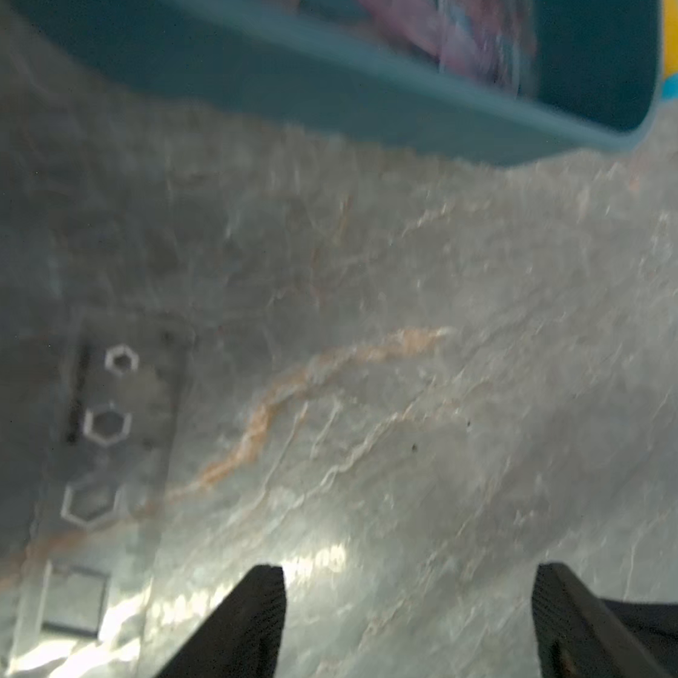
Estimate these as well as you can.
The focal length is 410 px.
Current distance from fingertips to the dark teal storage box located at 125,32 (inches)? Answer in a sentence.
Measured at the fingertips, my distance to the dark teal storage box located at 125,32 is 5.2 in.

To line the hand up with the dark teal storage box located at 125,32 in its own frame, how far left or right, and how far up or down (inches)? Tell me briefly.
You'd move 2.4 in to the left and 4.2 in up.

